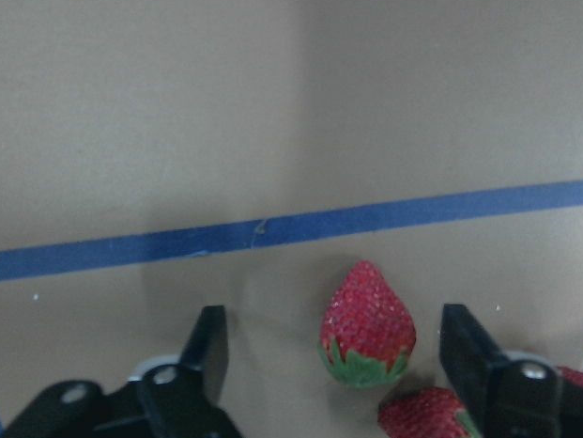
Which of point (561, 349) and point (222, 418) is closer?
point (222, 418)

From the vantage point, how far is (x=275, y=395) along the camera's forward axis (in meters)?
0.17

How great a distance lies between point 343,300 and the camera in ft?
0.46

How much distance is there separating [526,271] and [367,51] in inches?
4.02

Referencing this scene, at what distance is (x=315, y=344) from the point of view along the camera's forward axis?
0.16 meters

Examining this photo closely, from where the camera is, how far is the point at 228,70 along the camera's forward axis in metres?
0.12

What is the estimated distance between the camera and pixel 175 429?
0.263ft

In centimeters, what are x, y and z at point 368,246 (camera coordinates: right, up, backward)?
(2.6, -1.0, -15.1)

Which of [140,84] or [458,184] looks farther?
[458,184]

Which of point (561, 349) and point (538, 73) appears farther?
point (561, 349)

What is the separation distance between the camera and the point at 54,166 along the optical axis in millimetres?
127

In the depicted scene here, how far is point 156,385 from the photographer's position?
0.333ft

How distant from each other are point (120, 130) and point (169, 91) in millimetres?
18

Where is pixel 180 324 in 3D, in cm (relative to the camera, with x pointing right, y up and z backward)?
(-3.7, -3.6, -14.9)

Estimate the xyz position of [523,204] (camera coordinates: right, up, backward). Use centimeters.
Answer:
(8.3, 0.5, -15.5)

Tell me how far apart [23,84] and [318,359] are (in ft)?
0.42

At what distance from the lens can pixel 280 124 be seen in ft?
0.43

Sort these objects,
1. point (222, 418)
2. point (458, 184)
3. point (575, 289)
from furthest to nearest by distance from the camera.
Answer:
point (575, 289) > point (458, 184) > point (222, 418)

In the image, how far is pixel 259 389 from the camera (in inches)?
6.42

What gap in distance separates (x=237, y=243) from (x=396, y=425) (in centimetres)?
9.2

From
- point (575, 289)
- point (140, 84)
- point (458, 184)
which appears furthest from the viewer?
point (575, 289)

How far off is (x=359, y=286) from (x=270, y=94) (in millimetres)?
65

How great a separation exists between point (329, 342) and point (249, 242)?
41 mm
